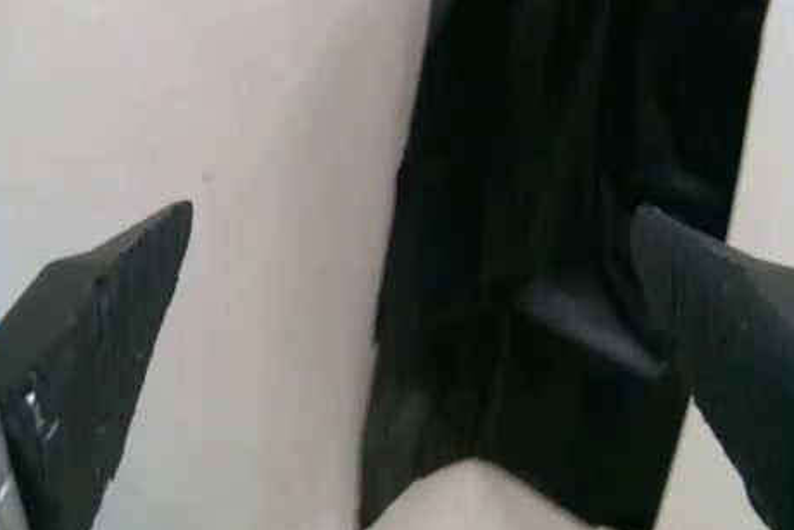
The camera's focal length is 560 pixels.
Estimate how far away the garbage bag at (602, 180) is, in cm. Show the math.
Physical size ≈ 24.7 cm
Edges: (405, 152), (730, 199)
Size in the image = sqrt((730 - 405)^2 + (199 - 152)^2) = 328 px
Distance from the camera = focal length * physical size / size in the image = 560 * 24.7 / 328 = 42.2 cm
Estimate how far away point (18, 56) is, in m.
0.416
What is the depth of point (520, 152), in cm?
46.3
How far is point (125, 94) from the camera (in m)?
0.435
